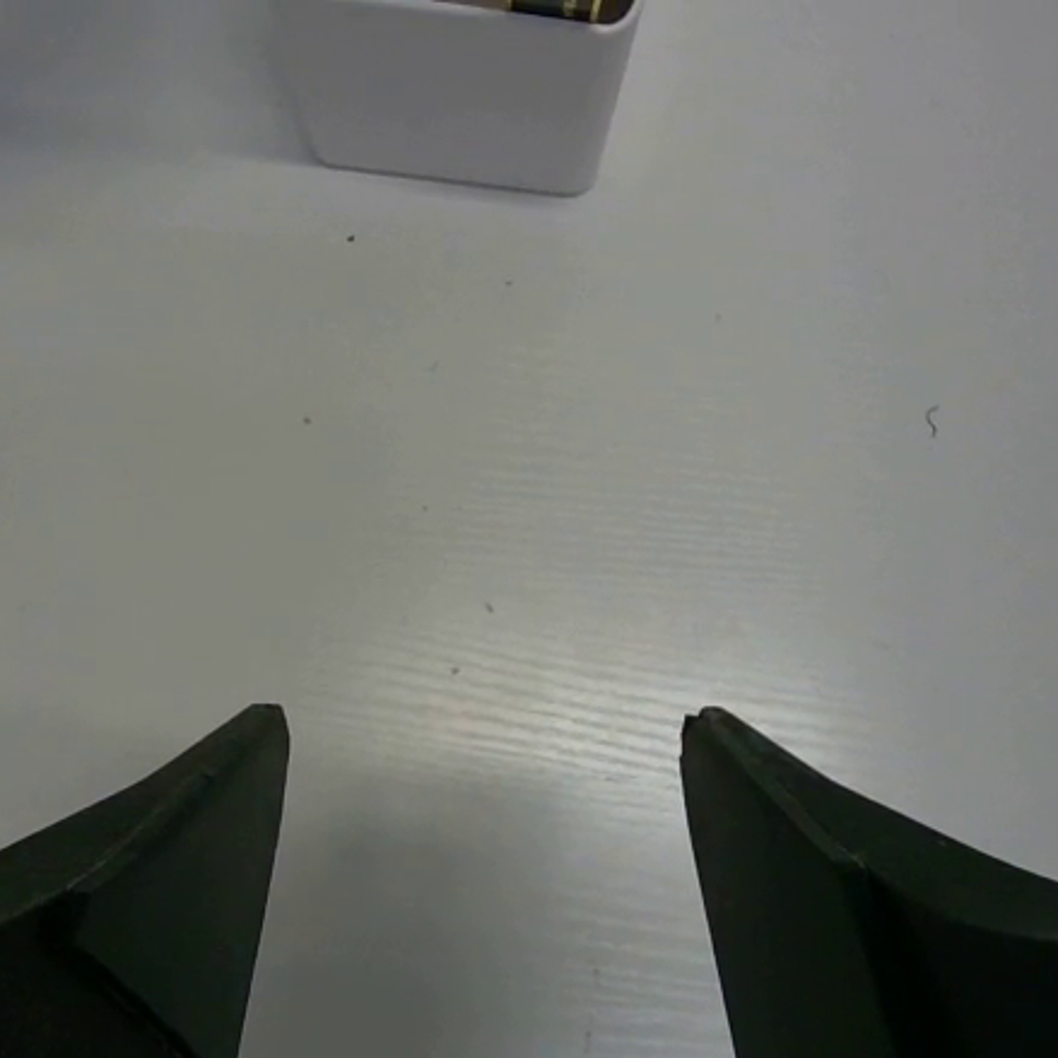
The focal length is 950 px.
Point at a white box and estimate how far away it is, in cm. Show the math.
Pixel: (410, 85)
Opposite edges: (295, 97), (615, 97)
Span in the image = 615 - 295 = 320 px
Real span ≈ 8.9 cm
Depth = focal length × real span / span in the image = 950 × 8.9 / 320 = 26.4 cm
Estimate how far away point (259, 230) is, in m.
0.288
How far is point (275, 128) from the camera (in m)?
0.295
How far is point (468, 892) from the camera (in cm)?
25.2
